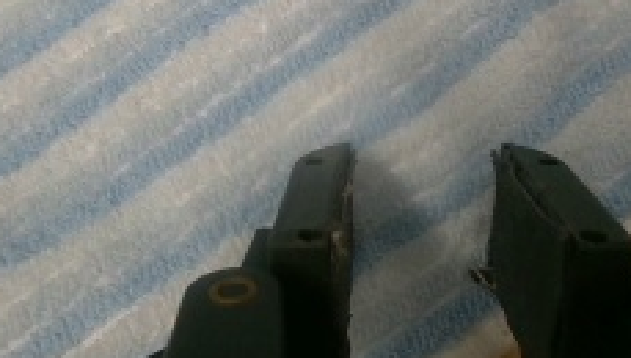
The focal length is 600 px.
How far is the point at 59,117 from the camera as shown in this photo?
0.411 ft

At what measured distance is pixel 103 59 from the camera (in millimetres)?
127

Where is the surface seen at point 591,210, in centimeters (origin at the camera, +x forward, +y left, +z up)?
(7.5, -3.6, -0.4)

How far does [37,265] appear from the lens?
0.378ft

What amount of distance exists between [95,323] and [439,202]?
63 mm

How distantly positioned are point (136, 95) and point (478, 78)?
6.7 cm

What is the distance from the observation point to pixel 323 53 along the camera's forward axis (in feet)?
0.378

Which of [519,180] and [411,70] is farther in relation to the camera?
[411,70]

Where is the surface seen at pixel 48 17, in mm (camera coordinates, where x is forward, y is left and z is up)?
(134, 58, 35)

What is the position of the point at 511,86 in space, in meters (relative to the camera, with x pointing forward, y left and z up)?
(0.102, -0.034, 0.016)

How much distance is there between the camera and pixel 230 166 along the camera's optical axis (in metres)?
0.112

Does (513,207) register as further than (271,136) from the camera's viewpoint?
No

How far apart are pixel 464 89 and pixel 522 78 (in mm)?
10

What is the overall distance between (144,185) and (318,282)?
53 millimetres

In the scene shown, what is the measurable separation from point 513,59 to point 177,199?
66mm

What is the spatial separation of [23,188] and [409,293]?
78mm

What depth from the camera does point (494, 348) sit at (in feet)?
0.314

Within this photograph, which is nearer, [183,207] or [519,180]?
[519,180]

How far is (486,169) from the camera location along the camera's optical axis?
0.100 meters

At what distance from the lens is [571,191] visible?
8.0cm

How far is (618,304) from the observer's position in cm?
6.9
